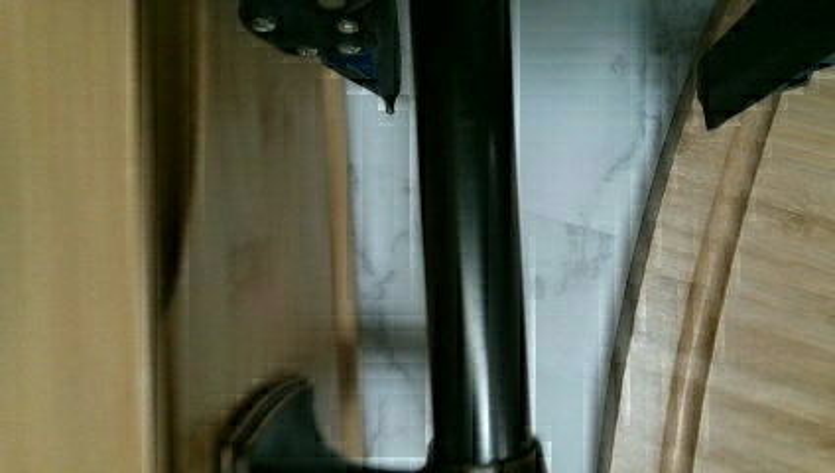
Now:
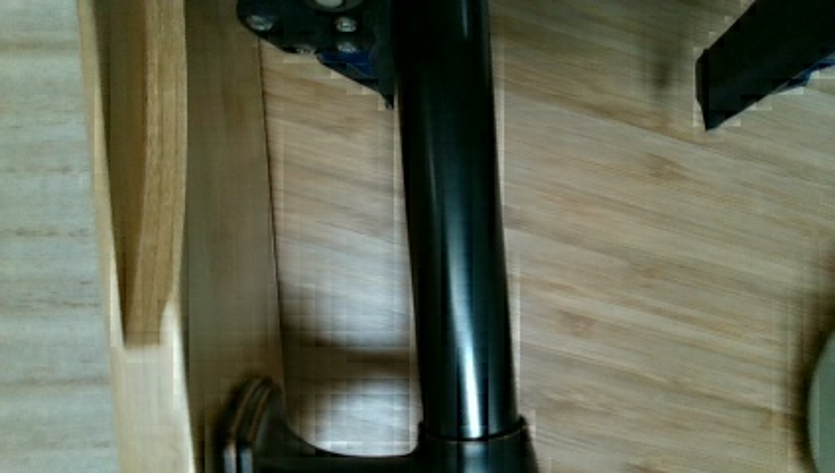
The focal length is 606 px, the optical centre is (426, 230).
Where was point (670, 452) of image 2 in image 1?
out of view
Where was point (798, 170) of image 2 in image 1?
out of view
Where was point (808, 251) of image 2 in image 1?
out of view
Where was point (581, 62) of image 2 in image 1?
out of view
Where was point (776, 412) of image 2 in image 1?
out of view
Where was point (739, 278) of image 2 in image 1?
out of view
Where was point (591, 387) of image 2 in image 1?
out of view
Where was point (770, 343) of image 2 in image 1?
out of view
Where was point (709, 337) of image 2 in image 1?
out of view
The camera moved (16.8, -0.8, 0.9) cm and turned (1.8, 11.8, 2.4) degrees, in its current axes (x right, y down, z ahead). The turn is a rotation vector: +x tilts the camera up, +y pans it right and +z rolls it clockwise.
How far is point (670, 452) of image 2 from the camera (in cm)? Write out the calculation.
In image 1: out of view, so can't triangulate
Depth by eye ≈ 21.3 cm
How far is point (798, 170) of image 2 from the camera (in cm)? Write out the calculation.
In image 1: out of view, so can't triangulate
Depth by eye ≈ 21.4 cm
